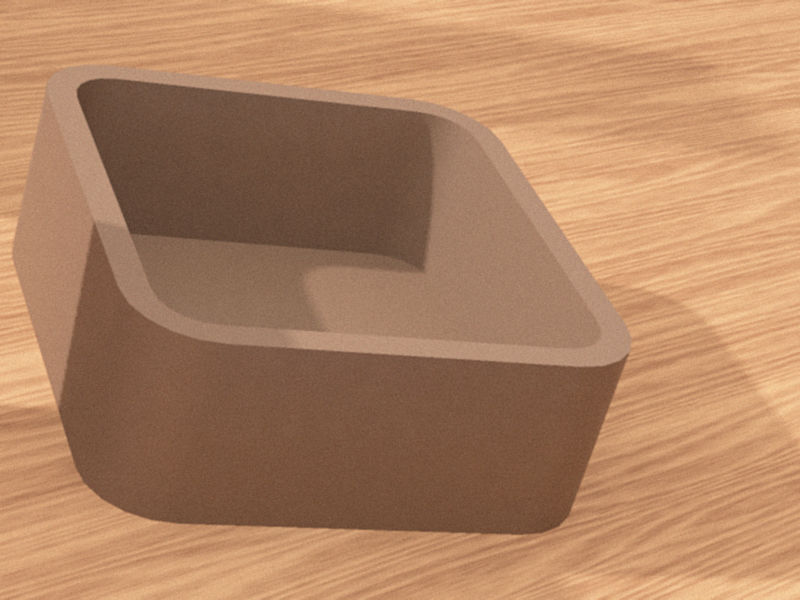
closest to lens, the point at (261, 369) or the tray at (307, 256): point at (261, 369)
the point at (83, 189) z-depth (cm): 51.6
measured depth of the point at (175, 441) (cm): 48.6
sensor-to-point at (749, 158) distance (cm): 75.7
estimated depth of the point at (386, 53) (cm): 75.2
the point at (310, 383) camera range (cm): 48.8
